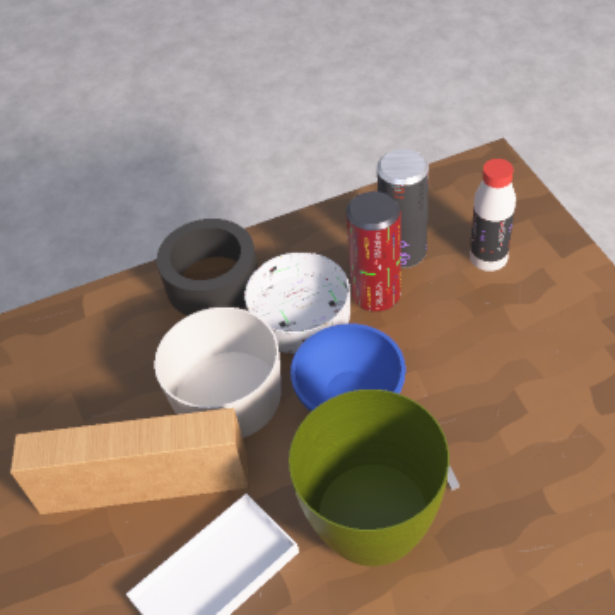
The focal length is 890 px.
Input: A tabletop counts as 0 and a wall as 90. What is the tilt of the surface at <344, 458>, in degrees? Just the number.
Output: 76
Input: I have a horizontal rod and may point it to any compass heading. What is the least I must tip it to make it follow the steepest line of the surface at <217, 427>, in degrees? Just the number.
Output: 0
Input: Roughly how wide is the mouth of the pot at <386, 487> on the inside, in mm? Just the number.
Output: 128
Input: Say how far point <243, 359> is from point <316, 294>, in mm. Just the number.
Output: 112
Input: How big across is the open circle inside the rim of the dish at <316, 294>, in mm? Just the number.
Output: 106
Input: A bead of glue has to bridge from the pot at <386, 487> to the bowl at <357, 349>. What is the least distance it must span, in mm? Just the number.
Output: 24
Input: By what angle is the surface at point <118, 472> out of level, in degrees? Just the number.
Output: 90
